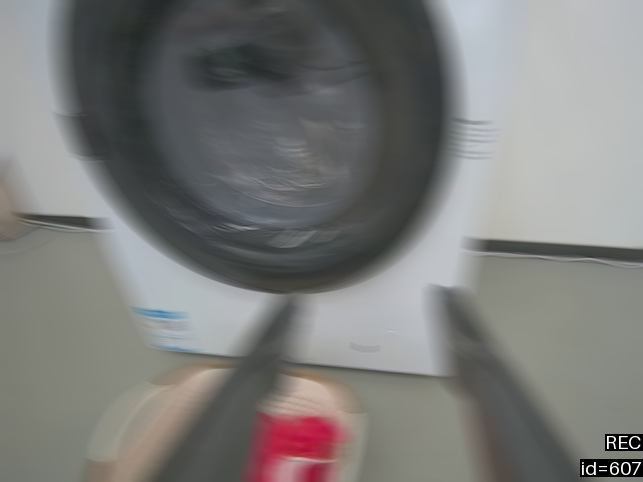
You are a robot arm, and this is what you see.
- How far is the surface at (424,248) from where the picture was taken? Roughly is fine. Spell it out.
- forty-seven centimetres
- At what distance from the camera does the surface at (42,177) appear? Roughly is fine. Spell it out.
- one hundred thirty-four centimetres
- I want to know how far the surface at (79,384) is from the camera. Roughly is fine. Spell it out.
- seventy-three centimetres
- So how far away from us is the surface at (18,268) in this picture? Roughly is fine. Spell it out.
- one hundred sixteen centimetres
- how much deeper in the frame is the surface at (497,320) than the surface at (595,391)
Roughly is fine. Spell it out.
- seventeen centimetres
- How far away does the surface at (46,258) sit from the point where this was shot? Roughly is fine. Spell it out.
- one hundred twenty-one centimetres
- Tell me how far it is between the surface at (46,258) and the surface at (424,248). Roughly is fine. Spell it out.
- one hundred thirty-one centimetres
